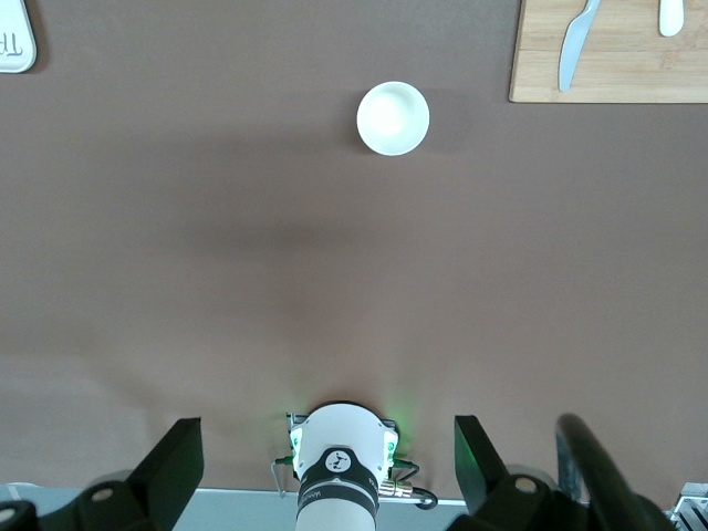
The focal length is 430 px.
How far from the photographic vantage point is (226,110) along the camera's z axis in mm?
532

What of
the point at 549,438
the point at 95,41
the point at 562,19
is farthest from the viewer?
the point at 549,438

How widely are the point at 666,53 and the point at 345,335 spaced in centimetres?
53.6

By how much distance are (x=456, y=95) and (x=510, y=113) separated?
0.231 feet

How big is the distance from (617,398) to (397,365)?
36.6 centimetres

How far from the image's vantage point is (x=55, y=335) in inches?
27.12

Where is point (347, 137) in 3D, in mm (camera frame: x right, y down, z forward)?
(-11, -164, 541)

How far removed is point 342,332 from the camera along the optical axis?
66.2 centimetres

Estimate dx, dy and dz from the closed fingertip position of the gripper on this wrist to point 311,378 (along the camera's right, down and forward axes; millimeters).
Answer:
(-63, 123, 538)

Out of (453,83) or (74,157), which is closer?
(453,83)

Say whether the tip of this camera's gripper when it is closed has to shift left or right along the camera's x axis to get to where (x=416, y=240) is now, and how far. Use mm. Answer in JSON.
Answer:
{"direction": "right", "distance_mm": 94}

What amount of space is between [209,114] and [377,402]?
1.662 feet

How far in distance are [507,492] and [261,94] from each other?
20.53 inches

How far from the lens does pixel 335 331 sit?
661mm

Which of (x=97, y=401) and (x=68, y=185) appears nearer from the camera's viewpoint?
(x=68, y=185)

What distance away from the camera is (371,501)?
606 millimetres

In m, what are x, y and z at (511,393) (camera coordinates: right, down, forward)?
(0.253, 0.206, 0.697)

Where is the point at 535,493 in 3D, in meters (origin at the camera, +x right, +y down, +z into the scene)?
(0.042, 0.053, 0.100)

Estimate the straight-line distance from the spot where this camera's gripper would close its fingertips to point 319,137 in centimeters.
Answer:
44.1

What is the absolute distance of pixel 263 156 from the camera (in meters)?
0.554

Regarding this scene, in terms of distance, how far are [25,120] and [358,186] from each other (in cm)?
43.8

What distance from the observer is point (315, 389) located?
2.335 feet

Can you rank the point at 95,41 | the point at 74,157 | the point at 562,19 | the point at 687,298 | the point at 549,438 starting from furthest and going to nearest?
the point at 549,438 > the point at 687,298 > the point at 74,157 > the point at 95,41 > the point at 562,19

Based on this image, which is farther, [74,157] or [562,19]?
[74,157]

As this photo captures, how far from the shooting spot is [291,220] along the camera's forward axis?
0.589 meters

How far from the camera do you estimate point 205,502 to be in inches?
33.35

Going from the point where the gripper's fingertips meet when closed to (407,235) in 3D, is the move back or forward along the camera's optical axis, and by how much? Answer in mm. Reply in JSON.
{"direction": "forward", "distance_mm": 427}
